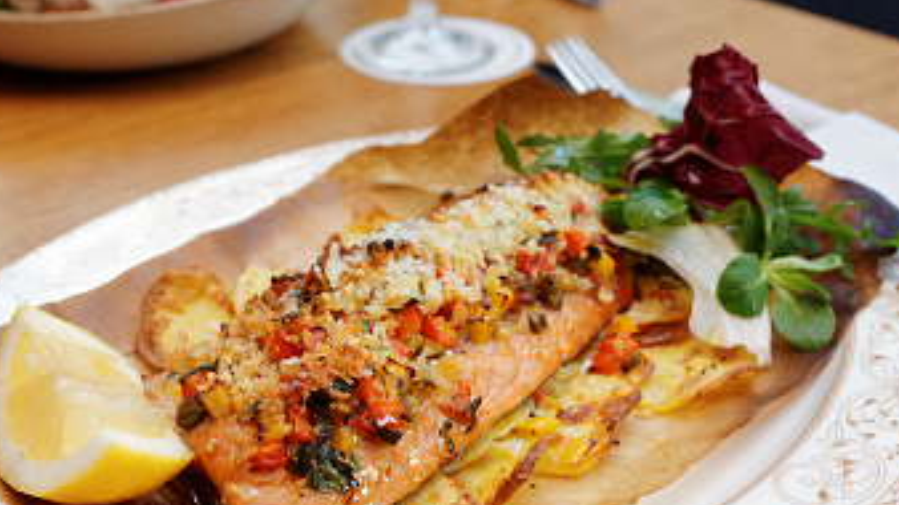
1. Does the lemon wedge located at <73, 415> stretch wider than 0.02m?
Yep.
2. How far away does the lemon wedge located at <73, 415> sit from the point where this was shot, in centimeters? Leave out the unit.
49.8
